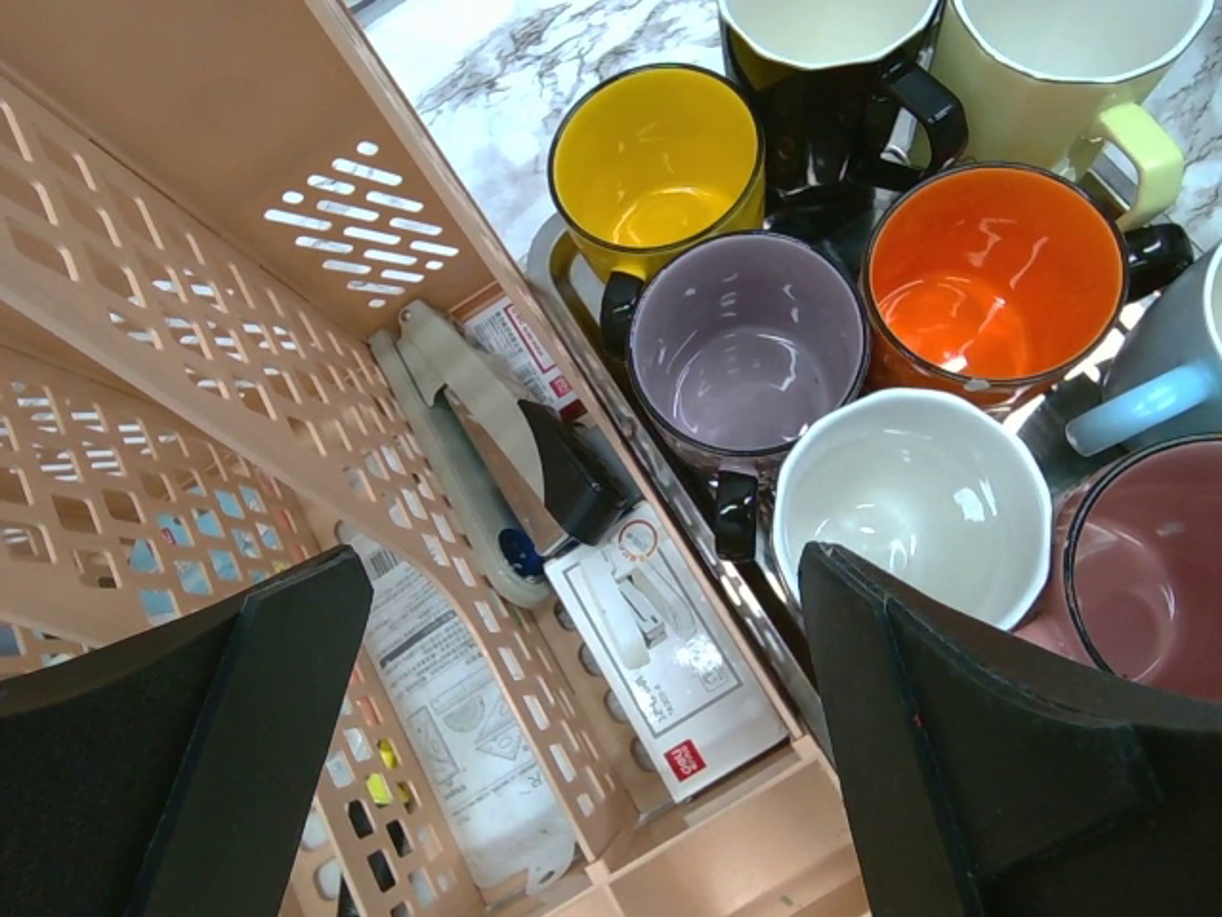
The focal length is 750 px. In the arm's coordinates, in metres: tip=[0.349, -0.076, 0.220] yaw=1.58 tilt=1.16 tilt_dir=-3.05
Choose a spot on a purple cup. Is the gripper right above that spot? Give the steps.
Purple cup: pixel (749, 339)
Going straight down, the gripper lands at: (675, 622)
Offset right in the picture ≈ 0.036 m
Offset up in the picture ≈ 0.131 m
Picture right, in the arm's axes = (cos(yaw), sin(yaw)) = (cos(1.58), sin(1.58)) = (-0.009, 1.000)
Picture up, in the arm's axes = (-sin(yaw), cos(yaw)) = (-1.000, -0.009)
Move = offset right × picture right + offset up × picture up = 0.036 × (-0.009, 1.000) + 0.131 × (-1.000, -0.009) = (-0.131, 0.035) m
New position = tip + move = (0.349, -0.076) + (-0.131, 0.035) = (0.218, -0.041) m
Distance to move = √((-0.131)² + 0.035²) = 0.136 m
Lined up (within 0.02 m)? 0.136 ≥ 0.02, so no
